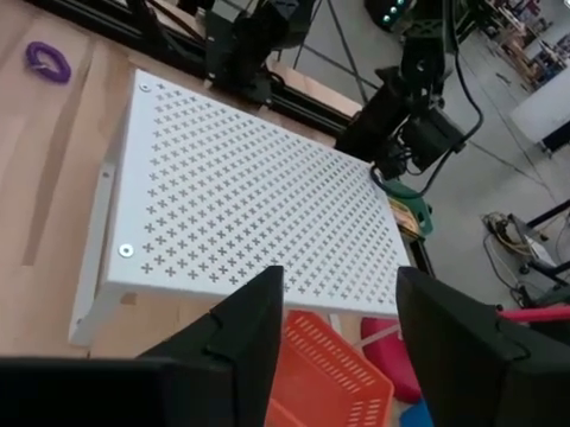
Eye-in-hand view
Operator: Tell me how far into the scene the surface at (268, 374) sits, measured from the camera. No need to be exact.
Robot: I'd estimate 9 cm.
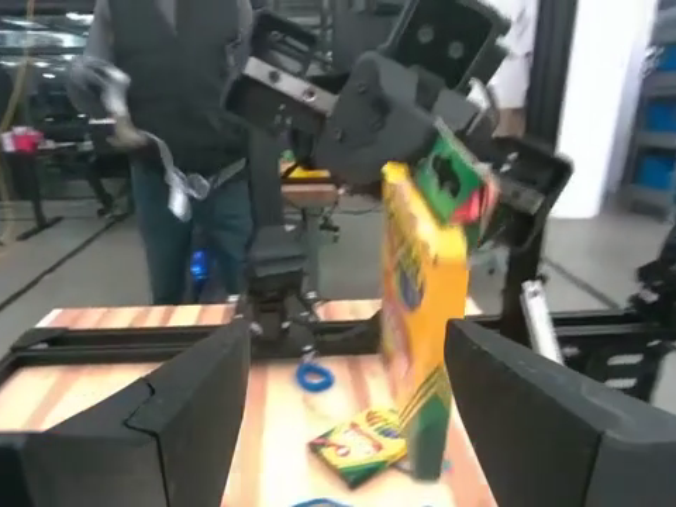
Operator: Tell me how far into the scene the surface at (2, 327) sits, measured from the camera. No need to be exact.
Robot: I'd estimate 258 cm.
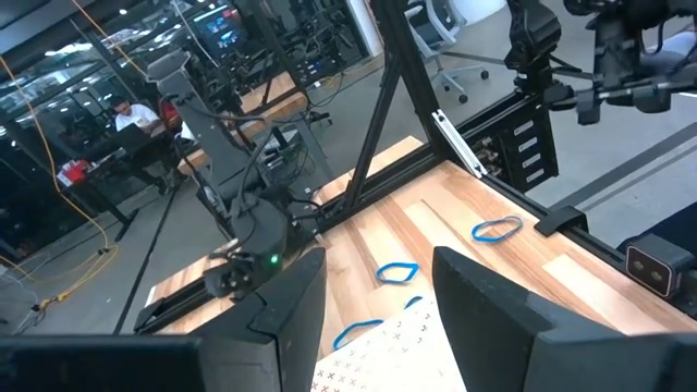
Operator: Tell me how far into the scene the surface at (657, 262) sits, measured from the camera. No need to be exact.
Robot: I'd estimate 33 cm.
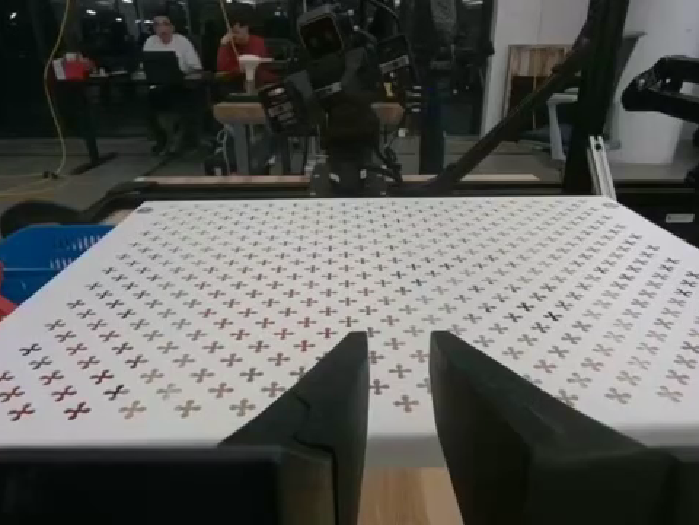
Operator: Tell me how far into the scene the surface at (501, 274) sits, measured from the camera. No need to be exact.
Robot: I'd estimate 22 cm.
